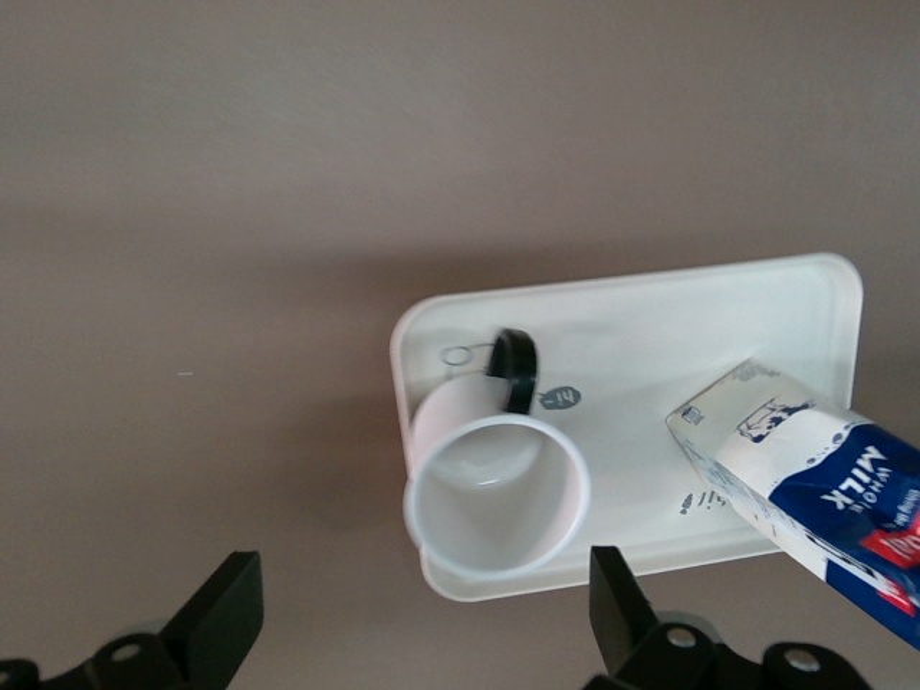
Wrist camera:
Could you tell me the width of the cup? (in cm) 8.7 centimeters
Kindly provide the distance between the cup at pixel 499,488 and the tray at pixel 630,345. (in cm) 13.0 centimeters
